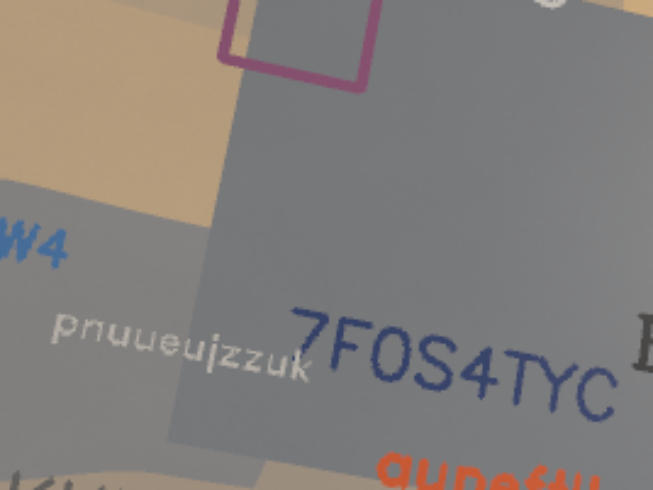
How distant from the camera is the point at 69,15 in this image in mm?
232

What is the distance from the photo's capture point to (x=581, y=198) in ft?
0.779

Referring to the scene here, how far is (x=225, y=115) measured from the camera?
0.762 feet

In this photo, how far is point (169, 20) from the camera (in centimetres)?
23.4
